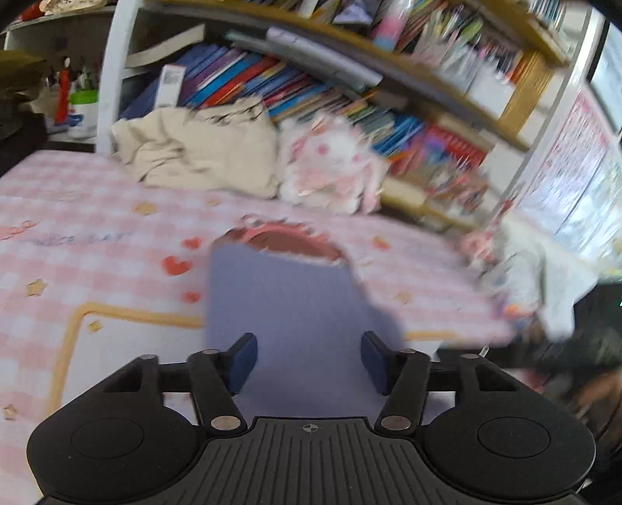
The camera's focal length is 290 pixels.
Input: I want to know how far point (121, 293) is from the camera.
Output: About 253 mm from the camera.
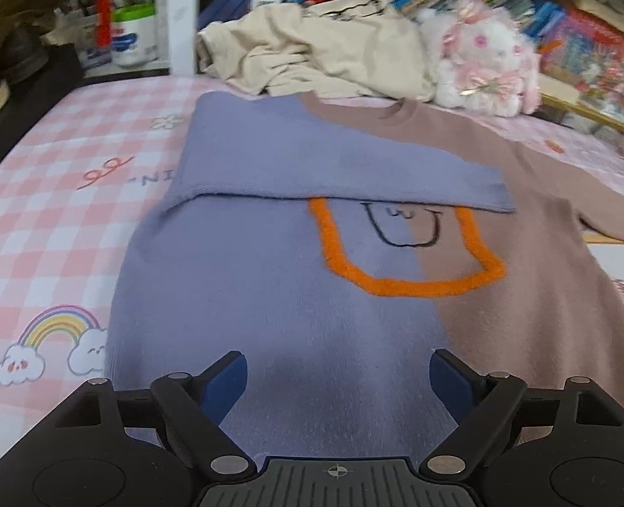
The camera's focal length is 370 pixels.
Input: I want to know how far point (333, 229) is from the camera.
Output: About 261 mm from the camera.
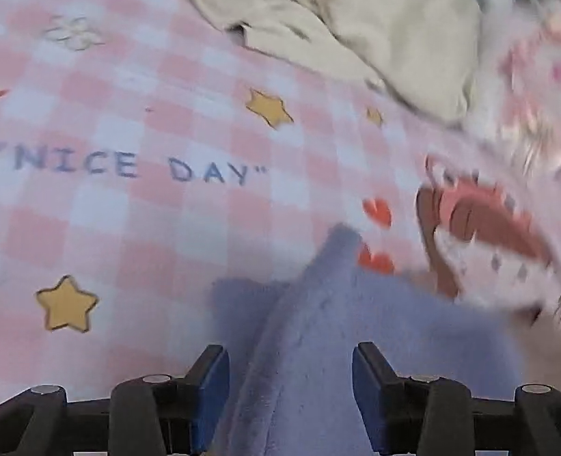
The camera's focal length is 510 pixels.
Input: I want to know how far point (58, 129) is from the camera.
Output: About 242 mm from the camera.
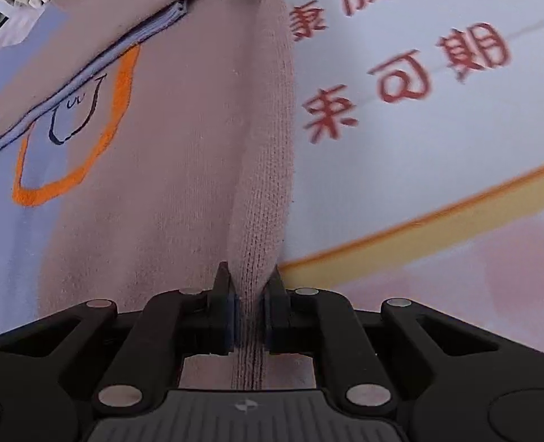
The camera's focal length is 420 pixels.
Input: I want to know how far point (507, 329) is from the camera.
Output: About 123 mm from the camera.
